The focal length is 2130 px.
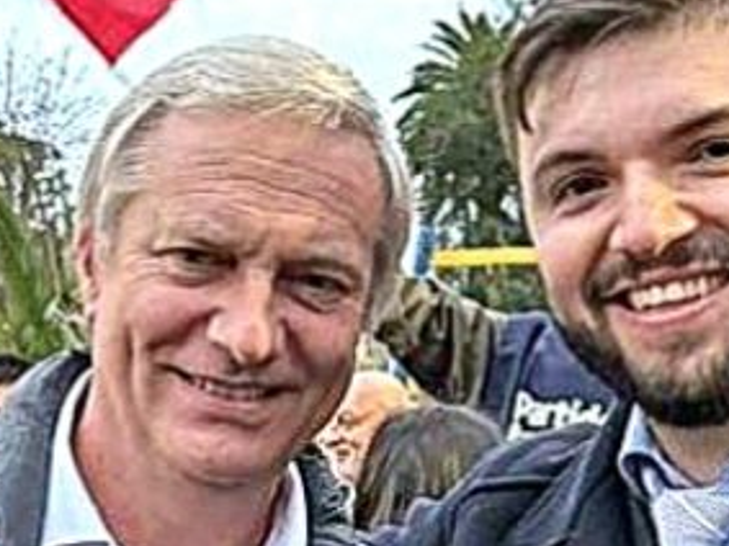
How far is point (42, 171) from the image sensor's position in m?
28.2

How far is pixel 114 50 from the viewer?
3353 mm

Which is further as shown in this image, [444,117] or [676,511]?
[444,117]

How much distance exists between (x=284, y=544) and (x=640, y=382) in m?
0.42

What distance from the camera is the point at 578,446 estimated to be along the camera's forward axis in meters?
2.40

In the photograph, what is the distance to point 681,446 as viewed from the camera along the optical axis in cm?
212

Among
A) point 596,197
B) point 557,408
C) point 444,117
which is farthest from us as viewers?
point 444,117

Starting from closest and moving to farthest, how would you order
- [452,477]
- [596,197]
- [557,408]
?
1. [596,197]
2. [452,477]
3. [557,408]

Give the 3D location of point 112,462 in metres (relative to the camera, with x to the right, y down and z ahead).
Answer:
(-0.26, 0.20, 2.19)

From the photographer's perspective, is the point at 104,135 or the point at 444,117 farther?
the point at 444,117

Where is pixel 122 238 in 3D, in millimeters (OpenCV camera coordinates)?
(-246, -35, 2168)

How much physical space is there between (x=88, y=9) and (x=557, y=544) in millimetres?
1584

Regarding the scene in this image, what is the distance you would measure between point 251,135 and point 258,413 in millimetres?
279

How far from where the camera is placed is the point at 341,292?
7.19 feet

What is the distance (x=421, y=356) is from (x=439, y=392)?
23 centimetres

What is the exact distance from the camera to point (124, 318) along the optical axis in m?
2.15

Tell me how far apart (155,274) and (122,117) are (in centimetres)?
18

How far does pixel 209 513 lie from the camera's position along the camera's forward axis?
2193 millimetres

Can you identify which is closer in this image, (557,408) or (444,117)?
(557,408)

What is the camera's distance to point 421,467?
4.47 metres

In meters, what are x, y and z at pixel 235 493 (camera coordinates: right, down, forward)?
(-0.13, 0.23, 2.18)

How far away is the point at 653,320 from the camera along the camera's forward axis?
2.04 meters

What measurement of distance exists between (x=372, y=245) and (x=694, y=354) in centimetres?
37
